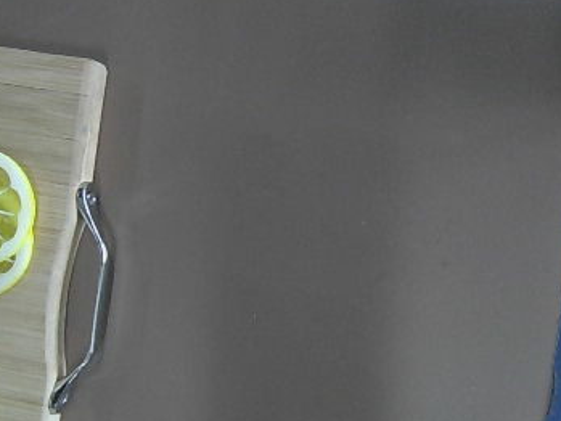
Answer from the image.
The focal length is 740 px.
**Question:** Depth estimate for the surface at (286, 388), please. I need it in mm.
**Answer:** Roughly 375 mm from the viewpoint.

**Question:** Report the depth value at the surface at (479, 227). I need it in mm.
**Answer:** Approximately 355 mm.

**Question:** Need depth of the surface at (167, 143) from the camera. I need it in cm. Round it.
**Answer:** It's roughly 38 cm from the lens.

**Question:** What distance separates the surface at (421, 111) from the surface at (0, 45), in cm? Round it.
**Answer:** They're about 22 cm apart.

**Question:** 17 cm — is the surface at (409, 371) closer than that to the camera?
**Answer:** no

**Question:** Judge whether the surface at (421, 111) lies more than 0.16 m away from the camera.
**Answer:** yes

